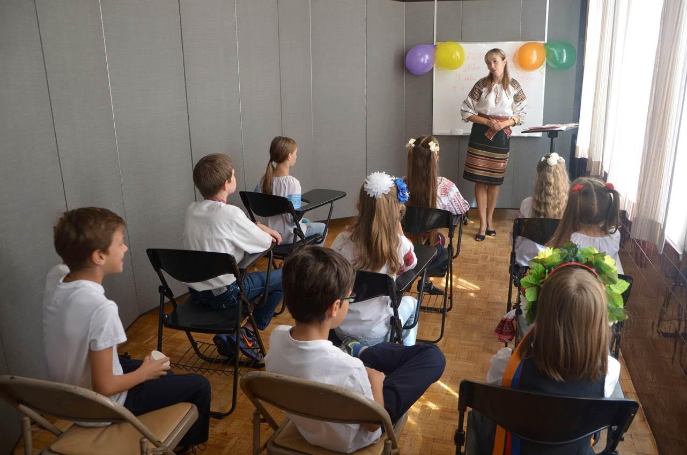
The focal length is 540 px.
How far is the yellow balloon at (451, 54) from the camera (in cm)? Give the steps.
Edge pixels: (434, 55), (465, 55)
Actual span ≈ 31.1 cm
Apparent span = 465 - 434 = 31 px
Depth = focal length · actual span / apparent span = 540 · 31.1 / 31 = 541.7 cm
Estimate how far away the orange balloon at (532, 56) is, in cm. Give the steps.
Edge pixels: (515, 56), (545, 56)
Actual span ≈ 30.0 cm
Apparent span = 545 - 515 = 30 px
Depth = focal length · actual span / apparent span = 540 · 30.0 / 30 = 540.0 cm
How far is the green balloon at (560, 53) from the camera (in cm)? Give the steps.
Edge pixels: (545, 55), (576, 55)
Actual span ≈ 30.1 cm
Apparent span = 576 - 545 = 31 px
Depth = focal length · actual span / apparent span = 540 · 30.1 / 31 = 524.3 cm
